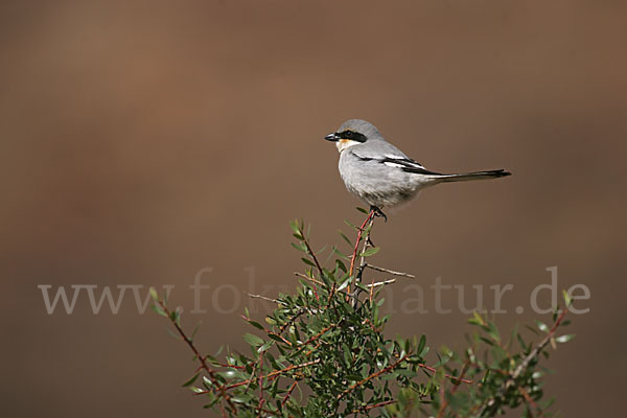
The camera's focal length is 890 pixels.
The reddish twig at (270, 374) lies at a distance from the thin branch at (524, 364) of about 13.4 inches.
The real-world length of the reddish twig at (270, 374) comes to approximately 6.7 inches.
